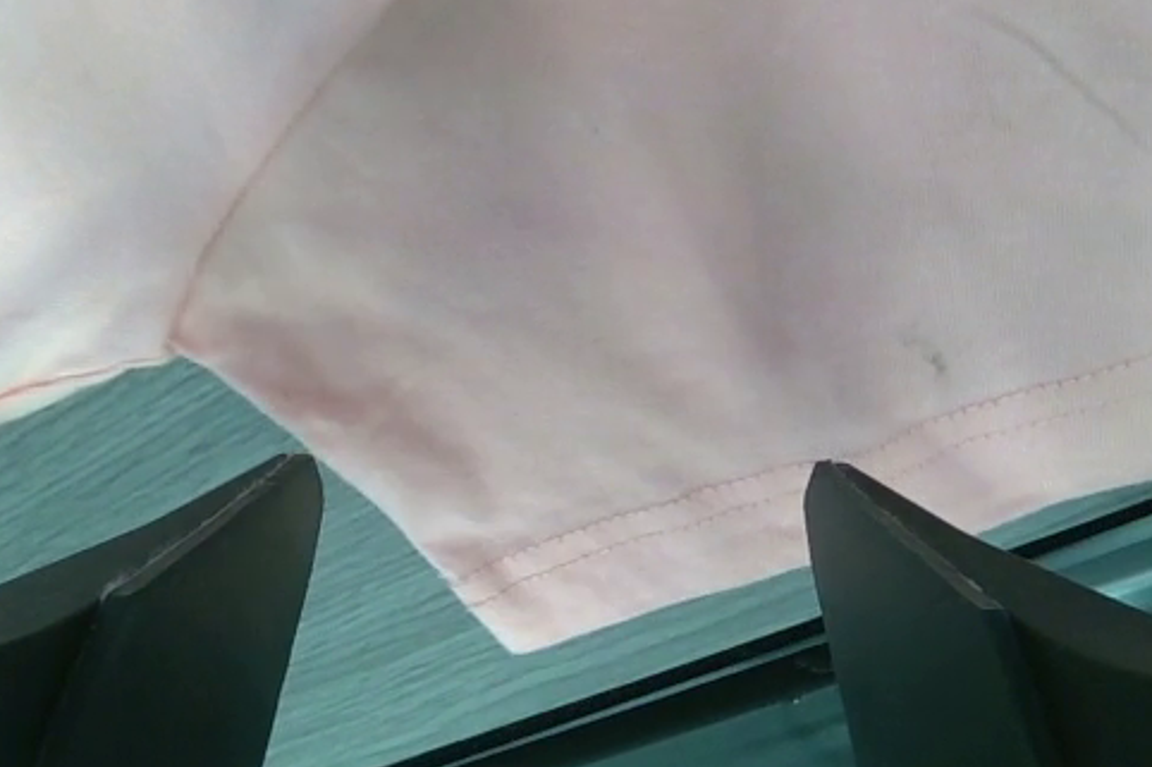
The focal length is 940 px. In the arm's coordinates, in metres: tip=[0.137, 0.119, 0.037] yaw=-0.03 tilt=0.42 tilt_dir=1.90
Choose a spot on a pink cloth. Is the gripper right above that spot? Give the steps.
Pink cloth: at (610, 163)
Going straight down, the gripper lands at: (585, 397)
Gap right in the picture ≈ 0.003 m
Gap up in the picture ≈ 0.045 m
Picture right, in the arm's axes = (cos(yaw), sin(yaw)) = (cos(-0.03), sin(-0.03)) = (1.000, -0.030)
Picture up, in the arm's axes = (-sin(yaw), cos(yaw)) = (0.030, 1.000)
Move = gap right * picture right + gap up * picture up = 0.003 * (1.000, -0.030) + 0.045 * (0.030, 1.000) = (0.004, 0.045) m
Goal = tip + move = (0.137, 0.119) + (0.004, 0.045) = (0.141, 0.164) m
Length of the move = sqrt(0.004^2 + 0.045^2) = 0.045 m
Lined up (within 0.02 m)? 0.045 >= 0.02, so no
